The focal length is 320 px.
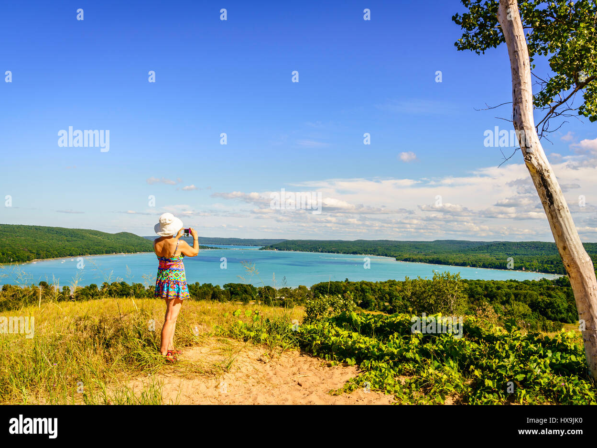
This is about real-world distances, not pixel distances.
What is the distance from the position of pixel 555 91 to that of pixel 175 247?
7373 mm

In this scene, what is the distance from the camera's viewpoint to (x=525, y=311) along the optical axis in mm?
36520

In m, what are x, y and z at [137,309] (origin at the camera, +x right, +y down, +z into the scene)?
(-3.18, 1.68, 6.20)

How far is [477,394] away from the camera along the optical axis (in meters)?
3.71

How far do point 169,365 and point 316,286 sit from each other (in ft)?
114

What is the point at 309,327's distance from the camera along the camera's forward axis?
21.1ft

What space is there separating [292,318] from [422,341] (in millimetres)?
2835

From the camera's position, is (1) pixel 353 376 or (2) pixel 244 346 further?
(2) pixel 244 346

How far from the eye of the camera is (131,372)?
4263mm

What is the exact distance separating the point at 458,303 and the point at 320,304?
2025 cm

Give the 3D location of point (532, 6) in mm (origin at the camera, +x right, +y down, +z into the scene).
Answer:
(4466, -4162, 6064)

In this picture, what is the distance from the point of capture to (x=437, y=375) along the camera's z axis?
4.08 m

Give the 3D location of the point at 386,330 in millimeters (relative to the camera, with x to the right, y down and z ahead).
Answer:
(1687, 2044, 6075)

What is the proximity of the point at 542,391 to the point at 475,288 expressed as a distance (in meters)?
45.2

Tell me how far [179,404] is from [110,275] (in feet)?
11.9

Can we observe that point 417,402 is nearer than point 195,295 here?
Yes

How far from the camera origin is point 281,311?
7.90 meters

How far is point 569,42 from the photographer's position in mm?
5583

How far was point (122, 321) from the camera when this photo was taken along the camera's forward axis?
5482 mm

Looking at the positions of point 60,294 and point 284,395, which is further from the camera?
point 60,294

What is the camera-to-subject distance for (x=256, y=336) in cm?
574
